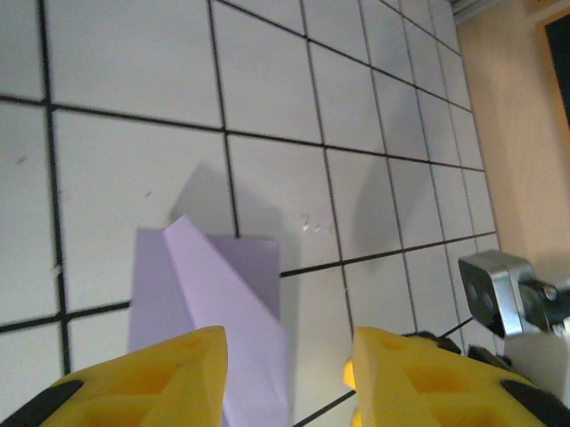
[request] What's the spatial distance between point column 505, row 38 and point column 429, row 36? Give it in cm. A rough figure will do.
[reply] 20
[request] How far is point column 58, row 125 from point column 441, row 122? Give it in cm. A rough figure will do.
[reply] 46
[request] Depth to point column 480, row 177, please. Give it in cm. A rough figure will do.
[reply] 55
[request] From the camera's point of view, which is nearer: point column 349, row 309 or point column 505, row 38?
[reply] point column 349, row 309
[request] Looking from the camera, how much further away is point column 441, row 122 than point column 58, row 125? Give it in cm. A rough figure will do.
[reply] 32
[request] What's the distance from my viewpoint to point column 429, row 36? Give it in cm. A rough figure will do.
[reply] 51
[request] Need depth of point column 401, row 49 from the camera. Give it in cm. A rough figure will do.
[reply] 44
